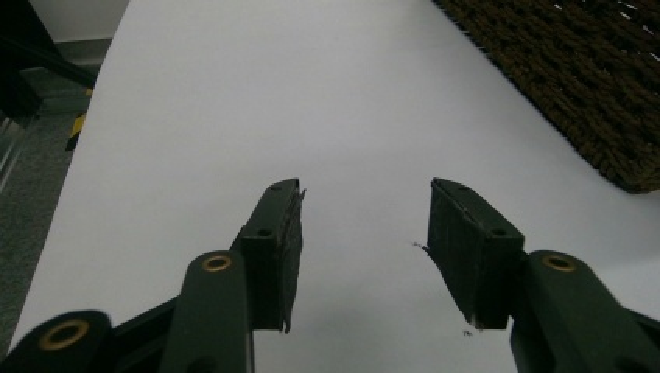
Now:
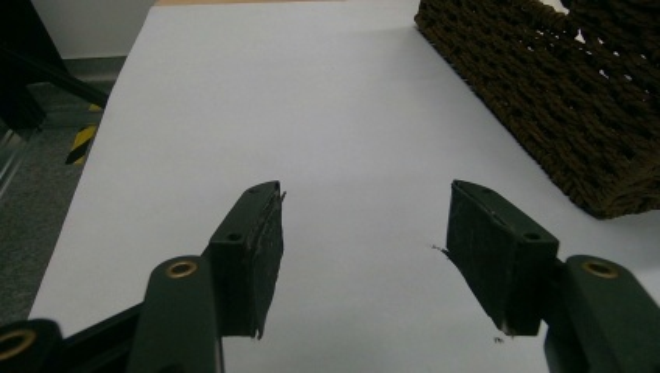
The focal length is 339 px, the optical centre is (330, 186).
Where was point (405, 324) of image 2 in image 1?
[427, 313]
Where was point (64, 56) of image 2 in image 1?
[56, 40]
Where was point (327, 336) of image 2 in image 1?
[343, 329]
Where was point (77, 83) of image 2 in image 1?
[71, 67]
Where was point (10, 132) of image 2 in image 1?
[7, 120]
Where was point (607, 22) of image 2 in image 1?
out of view
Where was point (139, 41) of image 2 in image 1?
[127, 15]
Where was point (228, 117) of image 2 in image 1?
[226, 94]
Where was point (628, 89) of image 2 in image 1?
out of view
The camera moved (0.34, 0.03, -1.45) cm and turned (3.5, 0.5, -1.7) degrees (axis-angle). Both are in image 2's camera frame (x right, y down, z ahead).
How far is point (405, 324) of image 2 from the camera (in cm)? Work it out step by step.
Match in image 1: (427, 313)
Lens distortion: small
Corrected for the turn = (427, 313) rotated by (-3.5, -0.5, 1.7) degrees = (422, 340)
Disparity in x = 422 - 405 = 17 px
Pixels from centre = 422 - 330 = 92 px
Depth = (focal length * move right - pixels from centre * move ahead) / disparity = (339 * 0.34 - 92 * (-1.45)) / 17 = (115.26 - (-133.4)) / 17 = 248.66 / 17 = 14.6 cm
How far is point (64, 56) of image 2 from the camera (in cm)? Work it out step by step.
Match in image 1: (56, 40)
Lens distortion: small
Corrected for the turn = (56, 40) rotated by (-3.5, -0.5, 1.7) degrees = (62, 55)
Disparity in x = 62 - 64 = -2 px, too small to triangulate
Estimated depth ~ 124.1 cm
